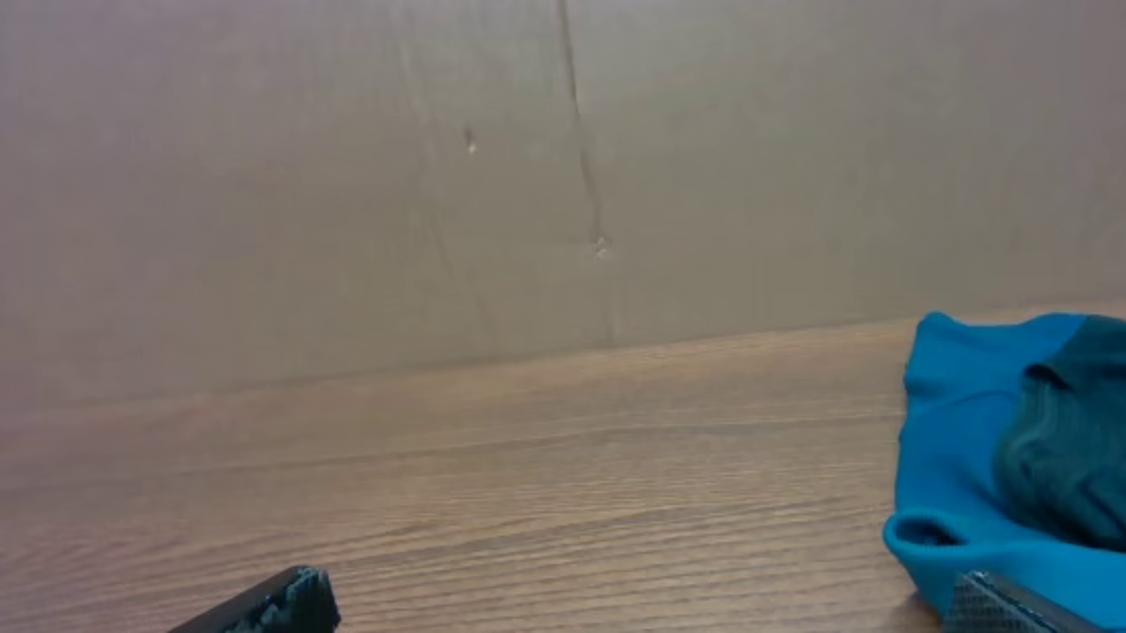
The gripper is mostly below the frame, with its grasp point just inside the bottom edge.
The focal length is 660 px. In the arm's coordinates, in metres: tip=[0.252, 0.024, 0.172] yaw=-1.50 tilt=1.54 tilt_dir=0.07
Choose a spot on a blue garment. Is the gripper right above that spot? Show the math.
Blue garment: pixel (954, 536)
Spot straight below the gripper: below the image
Error right in the image ≈ 0.123 m
Error up in the image ≈ 0.166 m
Image right, in the arm's axes = (cos(yaw), sin(yaw)) = (cos(-1.50), sin(-1.50)) = (0.071, -0.997)
Image up, in the arm's axes = (-sin(yaw), cos(yaw)) = (0.997, 0.071)
Move = error right · image right + error up · image up = 0.123 · (0.071, -0.997) + 0.166 · (0.997, 0.071) = (0.174, -0.111) m
New position = tip + move = (0.252, 0.024) + (0.174, -0.111) = (0.426, -0.087) m
Length of the move = √(0.174² + (-0.111)²) = 0.206 m
Lined up (within 0.02 m)? 0.206 ≥ 0.02, so no
